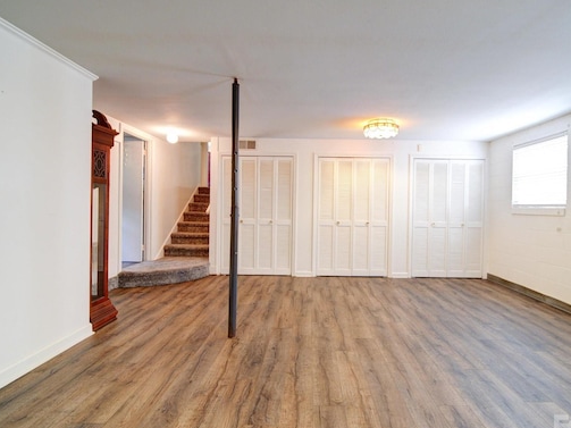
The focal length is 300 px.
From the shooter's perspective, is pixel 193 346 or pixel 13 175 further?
pixel 193 346

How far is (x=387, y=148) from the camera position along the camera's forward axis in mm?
4987

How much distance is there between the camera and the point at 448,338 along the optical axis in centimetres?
267

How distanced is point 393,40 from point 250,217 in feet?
12.3

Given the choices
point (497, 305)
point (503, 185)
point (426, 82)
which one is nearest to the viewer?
point (426, 82)

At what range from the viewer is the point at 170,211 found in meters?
6.05

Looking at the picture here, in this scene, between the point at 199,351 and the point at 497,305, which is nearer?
the point at 199,351

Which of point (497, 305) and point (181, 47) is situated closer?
point (181, 47)

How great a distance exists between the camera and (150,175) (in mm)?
5289

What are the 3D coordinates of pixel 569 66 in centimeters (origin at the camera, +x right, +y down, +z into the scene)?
(227, -118, 218)

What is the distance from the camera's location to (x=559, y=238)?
3469mm

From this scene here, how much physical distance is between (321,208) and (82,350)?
11.9ft

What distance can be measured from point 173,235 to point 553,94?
6063mm

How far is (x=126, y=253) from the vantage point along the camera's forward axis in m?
5.36

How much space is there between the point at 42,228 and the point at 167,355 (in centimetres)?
135

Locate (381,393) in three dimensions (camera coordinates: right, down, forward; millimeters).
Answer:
(630, 1153, 1890)

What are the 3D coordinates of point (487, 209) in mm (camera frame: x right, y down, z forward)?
(3485, -79, 4843)

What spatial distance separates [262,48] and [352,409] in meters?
2.46

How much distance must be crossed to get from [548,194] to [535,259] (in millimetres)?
905

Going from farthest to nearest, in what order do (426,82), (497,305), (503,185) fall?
(503,185)
(497,305)
(426,82)

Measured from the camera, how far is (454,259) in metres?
4.96

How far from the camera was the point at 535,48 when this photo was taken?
6.37 feet

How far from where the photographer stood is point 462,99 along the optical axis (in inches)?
117
